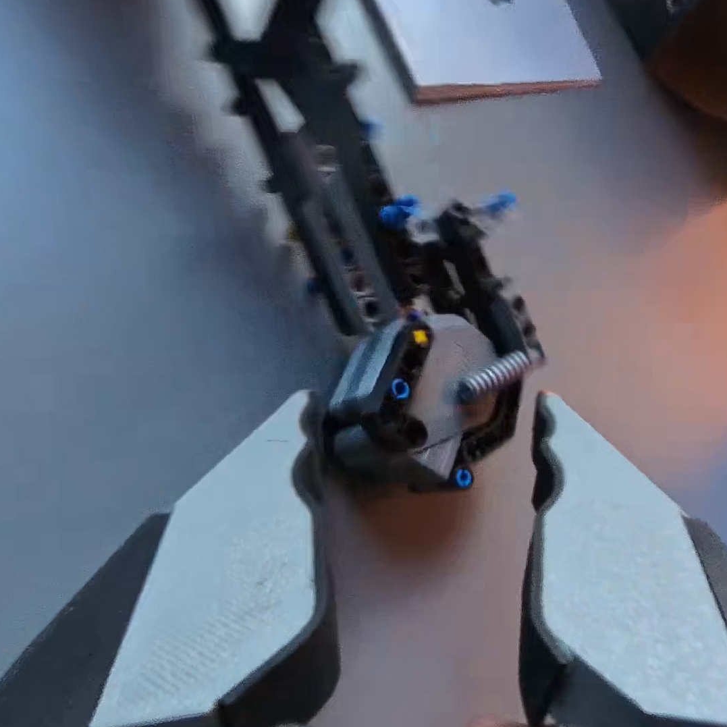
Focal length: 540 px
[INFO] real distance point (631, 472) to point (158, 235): 14.0 centimetres
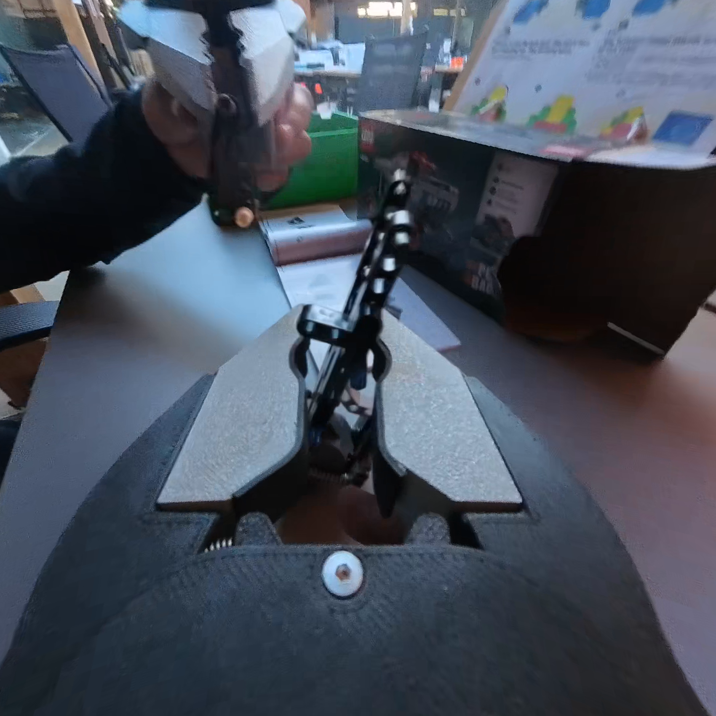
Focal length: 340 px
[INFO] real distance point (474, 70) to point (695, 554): 52.3 centimetres
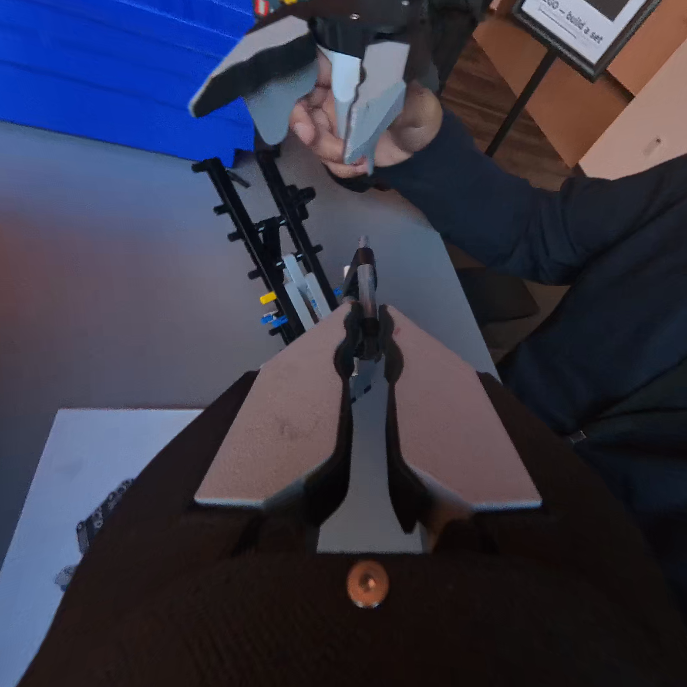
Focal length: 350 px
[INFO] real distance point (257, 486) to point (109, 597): 2.5 centimetres
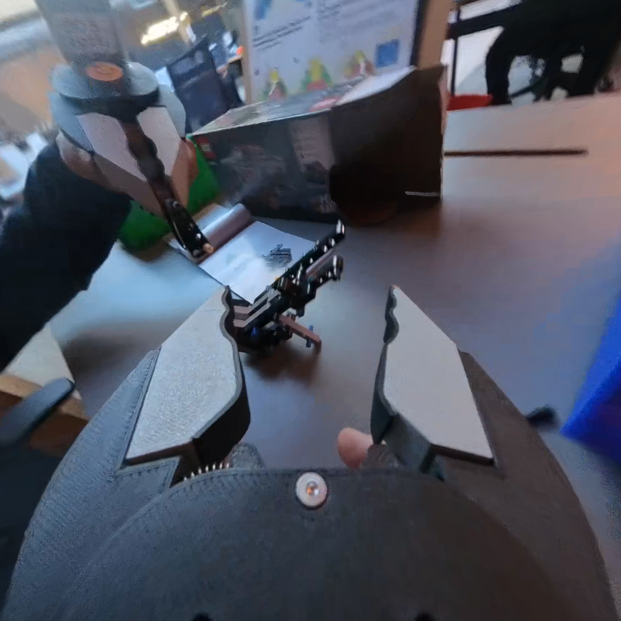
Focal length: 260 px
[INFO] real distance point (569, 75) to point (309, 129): 237.5 centimetres
